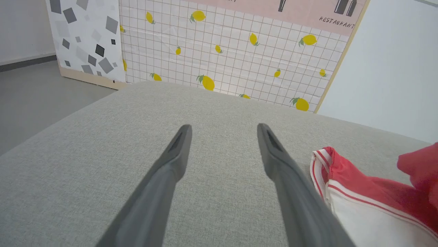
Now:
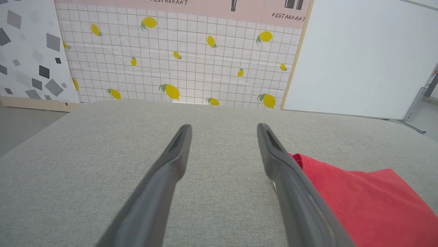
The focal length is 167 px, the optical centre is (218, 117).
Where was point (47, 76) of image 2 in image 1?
[102, 54]
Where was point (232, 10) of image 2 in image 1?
[280, 10]
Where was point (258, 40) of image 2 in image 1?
[300, 43]
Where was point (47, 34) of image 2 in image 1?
[107, 17]
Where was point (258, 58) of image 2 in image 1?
[298, 61]
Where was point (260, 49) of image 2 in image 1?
[302, 52]
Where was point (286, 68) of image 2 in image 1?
[325, 75]
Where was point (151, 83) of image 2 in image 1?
[190, 73]
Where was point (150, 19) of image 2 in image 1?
[200, 12]
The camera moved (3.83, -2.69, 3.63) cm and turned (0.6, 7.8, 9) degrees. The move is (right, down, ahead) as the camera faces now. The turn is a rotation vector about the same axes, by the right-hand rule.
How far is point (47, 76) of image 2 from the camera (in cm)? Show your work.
In image 1: (102, 54)
Lens distortion: too large to triangulate
Depth ≈ 93.1 cm
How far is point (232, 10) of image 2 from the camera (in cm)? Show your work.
In image 1: (280, 10)
Lens distortion: small
With the camera's turn undone = (280, 10) rotated by (-0.6, -7.8, -9) degrees = (239, 10)
Shift in x = 239 − 232 = 7 px, too small to triangulate
Depth ≈ 80.4 cm
